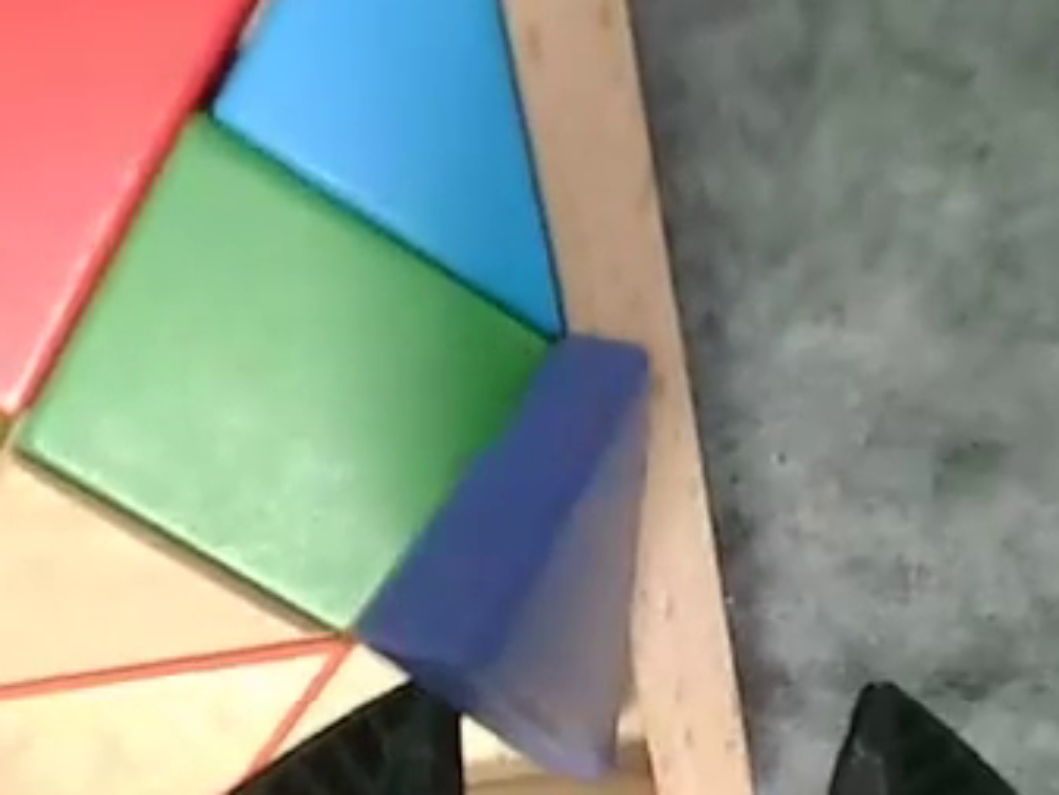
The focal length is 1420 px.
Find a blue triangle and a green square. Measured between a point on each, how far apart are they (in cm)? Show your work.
Blue triangle: pixel (375, 83), depth ≈ 12.2 cm
Green square: pixel (278, 388), depth ≈ 13.3 cm
Offset across the image ≈ 2.7 cm
Depth offset = 13.3 − 12.2 = 1.1 cm
Straight-line distance = √(offset across the image² + depth offset²) = √(2.7² + 1.1²) = 2.9 cm
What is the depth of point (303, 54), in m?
0.120
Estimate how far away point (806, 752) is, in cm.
15.8
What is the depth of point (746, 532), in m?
0.146
